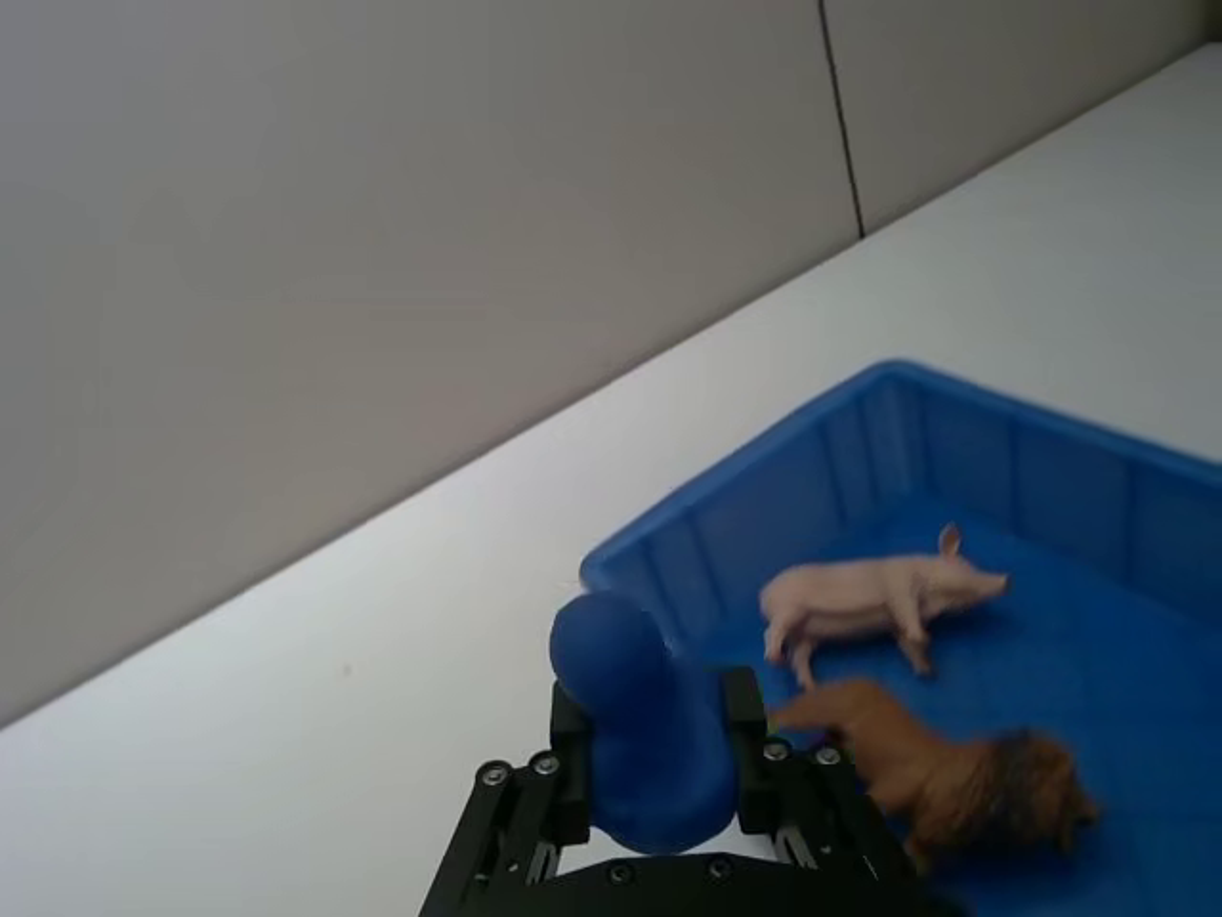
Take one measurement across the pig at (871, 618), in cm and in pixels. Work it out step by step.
Physical size ≈ 9.3 cm
Endpoints: (765, 648), (1008, 580)
Apparent size = √((1008 - 765)² + (648 - 580)²) = 252 px
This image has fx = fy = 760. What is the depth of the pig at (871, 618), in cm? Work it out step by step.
Depth = focal length × physical size / apparent size = 760 × 9.3 / 252 = 28.0 cm
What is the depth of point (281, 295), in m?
0.44
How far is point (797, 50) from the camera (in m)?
0.54
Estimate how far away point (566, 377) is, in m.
0.55
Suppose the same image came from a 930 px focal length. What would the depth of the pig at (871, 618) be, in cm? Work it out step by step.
Depth = focal length × physical size / apparent size = 930 × 9.3 / 252 = 34.3 cm
